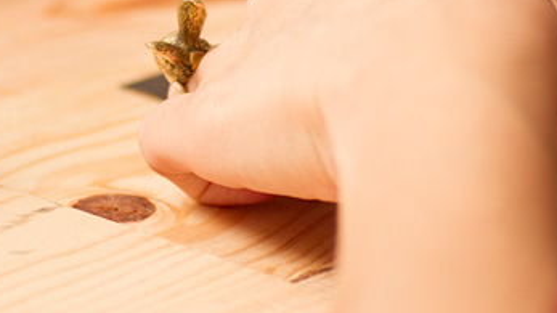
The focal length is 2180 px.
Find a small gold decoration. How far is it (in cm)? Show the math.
Pixel: (182, 44)
Endpoints: (169, 81), (196, 0)
Apparent size = √((196 - 169)² + (81 - 0)²) = 85 px
Real size ≈ 2.2 cm
Depth = focal length × real size / apparent size = 2180 × 2.2 / 85 = 56.4 cm
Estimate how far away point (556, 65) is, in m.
0.48
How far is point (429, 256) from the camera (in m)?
0.43
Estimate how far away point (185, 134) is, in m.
0.55
